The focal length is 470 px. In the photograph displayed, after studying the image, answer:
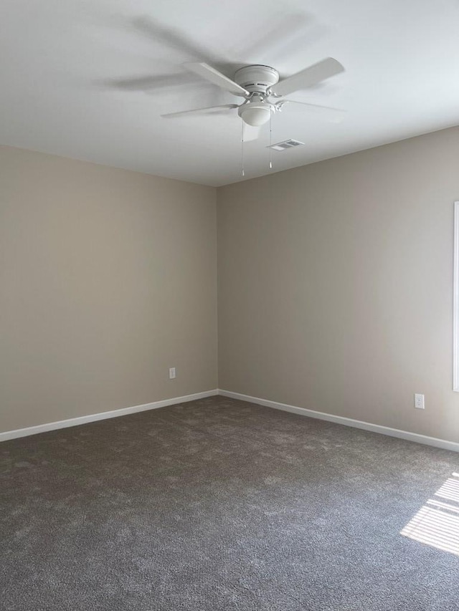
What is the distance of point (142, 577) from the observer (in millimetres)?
2137

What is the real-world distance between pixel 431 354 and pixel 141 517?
2.60 metres

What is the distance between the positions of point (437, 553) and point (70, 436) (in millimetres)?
3107

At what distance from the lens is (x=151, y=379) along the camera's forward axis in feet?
17.1

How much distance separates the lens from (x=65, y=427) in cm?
448

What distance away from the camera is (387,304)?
4152 millimetres

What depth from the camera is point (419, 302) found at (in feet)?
12.9

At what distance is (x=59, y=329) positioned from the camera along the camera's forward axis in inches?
176

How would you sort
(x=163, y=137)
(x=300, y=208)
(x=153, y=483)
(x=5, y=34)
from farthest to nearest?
1. (x=300, y=208)
2. (x=163, y=137)
3. (x=153, y=483)
4. (x=5, y=34)

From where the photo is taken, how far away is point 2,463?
11.7 feet

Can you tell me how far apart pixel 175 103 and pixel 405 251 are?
2.25m

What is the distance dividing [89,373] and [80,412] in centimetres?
39

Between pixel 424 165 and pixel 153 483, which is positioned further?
pixel 424 165

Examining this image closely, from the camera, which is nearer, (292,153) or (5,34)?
(5,34)

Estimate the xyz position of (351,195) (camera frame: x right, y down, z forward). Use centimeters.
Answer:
(114, -104, 439)

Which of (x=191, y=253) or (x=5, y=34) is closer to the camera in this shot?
(x=5, y=34)

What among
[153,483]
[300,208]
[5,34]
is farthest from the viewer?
[300,208]

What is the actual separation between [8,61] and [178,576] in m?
2.78

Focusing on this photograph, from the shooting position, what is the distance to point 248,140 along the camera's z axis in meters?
3.89

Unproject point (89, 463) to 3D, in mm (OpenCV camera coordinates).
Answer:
(-1068, 1207, 3551)

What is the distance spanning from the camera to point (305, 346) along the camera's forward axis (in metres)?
4.86

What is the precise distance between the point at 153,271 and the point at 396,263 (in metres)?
2.57

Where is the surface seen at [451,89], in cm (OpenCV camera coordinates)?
(140, -137, 295)
